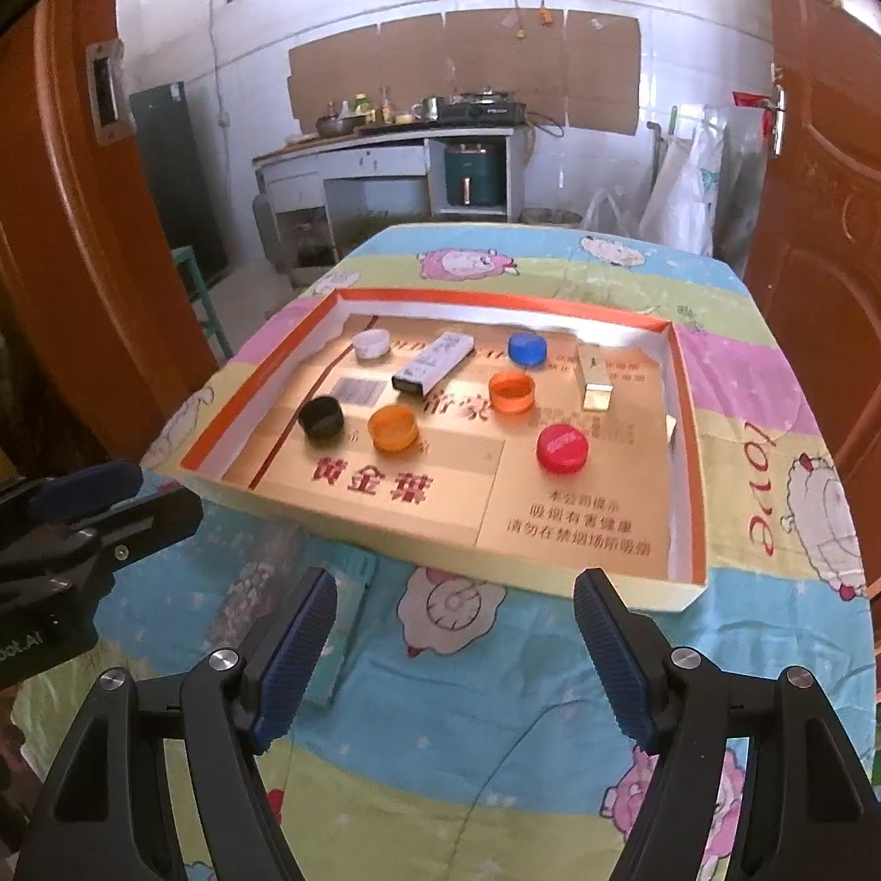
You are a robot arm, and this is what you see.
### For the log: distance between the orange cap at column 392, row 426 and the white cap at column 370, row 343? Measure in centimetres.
9.9

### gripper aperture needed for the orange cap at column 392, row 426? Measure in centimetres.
2.9

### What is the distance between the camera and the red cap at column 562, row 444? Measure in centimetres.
22.9

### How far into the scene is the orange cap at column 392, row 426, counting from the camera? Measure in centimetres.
25.3

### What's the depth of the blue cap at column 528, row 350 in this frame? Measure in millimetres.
299

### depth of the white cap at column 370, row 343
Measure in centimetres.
31.5

